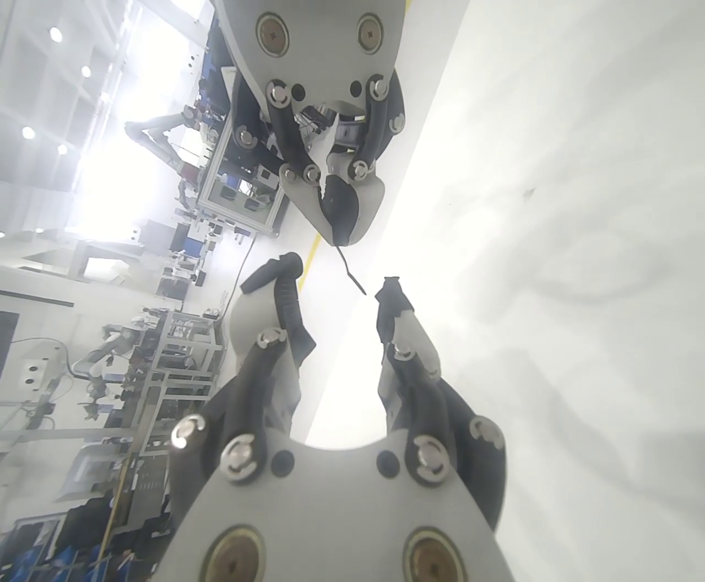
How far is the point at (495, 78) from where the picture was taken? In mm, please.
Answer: 302 mm
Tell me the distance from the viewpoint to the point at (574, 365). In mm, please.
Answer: 172 mm
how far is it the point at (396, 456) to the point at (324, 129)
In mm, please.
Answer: 3165 mm
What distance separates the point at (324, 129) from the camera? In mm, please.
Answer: 2673 mm
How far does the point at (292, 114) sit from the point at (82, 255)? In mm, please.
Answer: 5886 mm
